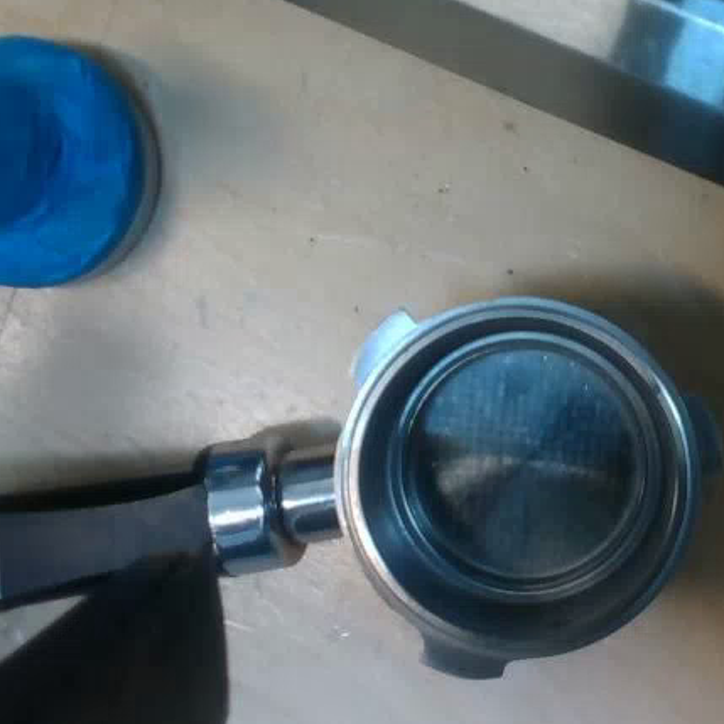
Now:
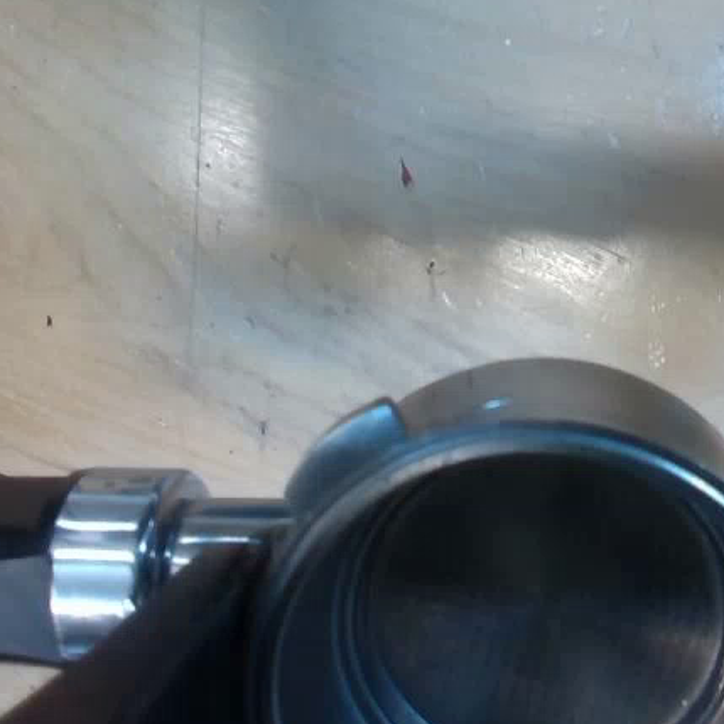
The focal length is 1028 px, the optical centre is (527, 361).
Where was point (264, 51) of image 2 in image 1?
[45, 405]
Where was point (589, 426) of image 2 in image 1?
moved
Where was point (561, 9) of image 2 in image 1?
hidden
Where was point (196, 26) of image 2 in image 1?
out of view
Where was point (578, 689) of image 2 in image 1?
out of view
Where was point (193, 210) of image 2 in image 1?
out of view
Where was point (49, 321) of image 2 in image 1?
out of view
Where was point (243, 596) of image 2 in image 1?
on the gripper
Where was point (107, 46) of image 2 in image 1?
out of view
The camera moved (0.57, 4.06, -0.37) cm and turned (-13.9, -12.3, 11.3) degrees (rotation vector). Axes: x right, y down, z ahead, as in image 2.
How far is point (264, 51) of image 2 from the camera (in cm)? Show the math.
Same point in image 1: (45, 405)
Lens distortion: small
Corrected for the turn = (45, 405) rotated by (13.9, 12.3, -11.3) degrees = (282, 227)
Disparity in y = 227 - 51 = 176 px
Pixels from centre = 227 - 361 = -134 px
Depth = (focal length * move down - pixels from centre * move ahead) / disparity = (1028 * 4.06 - (-134) * (-0.37)) / 176 = (4173.68 - 49.58) / 176 = 4124.1 / 176 = 23.4 cm
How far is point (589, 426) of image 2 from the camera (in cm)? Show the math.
Same point in image 1: it moved, so can't triangulate
Estimated depth ~ 10.0 cm
